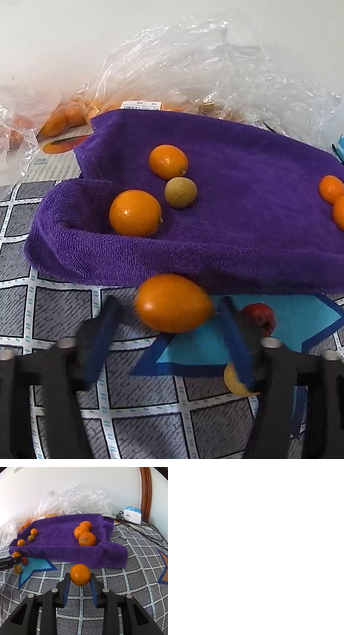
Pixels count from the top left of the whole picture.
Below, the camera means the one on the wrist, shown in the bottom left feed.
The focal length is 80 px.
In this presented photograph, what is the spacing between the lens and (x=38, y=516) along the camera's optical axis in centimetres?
37.4

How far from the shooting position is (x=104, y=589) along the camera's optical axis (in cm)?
7.8

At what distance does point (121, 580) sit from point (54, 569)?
14.0cm

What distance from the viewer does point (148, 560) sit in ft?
0.495

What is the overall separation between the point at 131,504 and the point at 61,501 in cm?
43.1

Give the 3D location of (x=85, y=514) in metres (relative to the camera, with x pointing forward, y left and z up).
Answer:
(0.298, -0.008, 0.149)

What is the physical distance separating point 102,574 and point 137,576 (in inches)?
2.93

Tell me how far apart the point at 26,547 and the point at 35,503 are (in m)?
0.399

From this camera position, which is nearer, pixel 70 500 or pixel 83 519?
pixel 83 519

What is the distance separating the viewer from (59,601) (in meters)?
0.062

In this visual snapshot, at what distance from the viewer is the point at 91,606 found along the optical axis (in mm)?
105

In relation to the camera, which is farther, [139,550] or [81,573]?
[139,550]

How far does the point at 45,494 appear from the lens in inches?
11.50

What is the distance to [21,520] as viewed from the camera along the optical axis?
35.2 cm

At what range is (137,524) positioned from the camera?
0.962 feet

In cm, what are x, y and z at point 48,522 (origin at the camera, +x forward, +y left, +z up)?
(32.6, 16.3, 13.5)

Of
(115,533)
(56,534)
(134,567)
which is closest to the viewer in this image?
(134,567)
